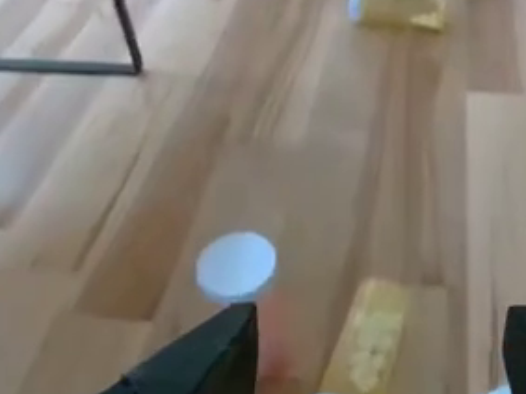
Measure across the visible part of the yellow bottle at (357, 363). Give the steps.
Physical size ~ 2.4 cm
Endpoints: (331, 358), (391, 370)
Size in pixels = sqrt((391 - 331)**2 + (370 - 358)**2) = 61 px
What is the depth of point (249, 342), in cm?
9.5
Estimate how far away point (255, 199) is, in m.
0.299
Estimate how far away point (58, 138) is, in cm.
33.8
